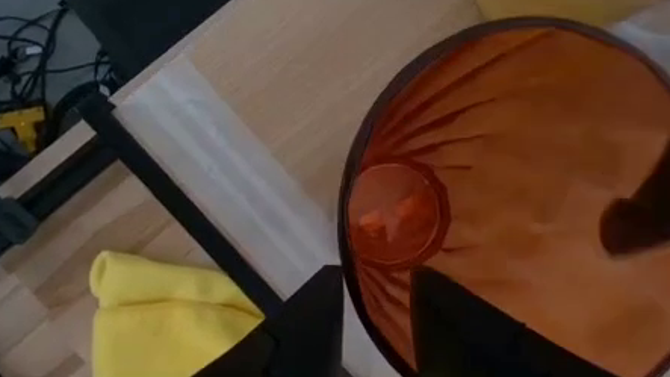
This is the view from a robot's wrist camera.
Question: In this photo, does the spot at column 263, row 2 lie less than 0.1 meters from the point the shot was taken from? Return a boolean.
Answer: False

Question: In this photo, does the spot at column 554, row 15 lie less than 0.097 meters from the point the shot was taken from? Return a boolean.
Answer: False

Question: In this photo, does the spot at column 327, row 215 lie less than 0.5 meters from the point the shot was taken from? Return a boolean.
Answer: True

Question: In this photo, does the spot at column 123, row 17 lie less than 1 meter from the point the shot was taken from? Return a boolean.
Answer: True

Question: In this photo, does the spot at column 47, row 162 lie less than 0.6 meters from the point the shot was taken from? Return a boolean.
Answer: True

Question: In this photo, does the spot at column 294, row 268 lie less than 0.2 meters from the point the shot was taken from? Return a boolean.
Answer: False

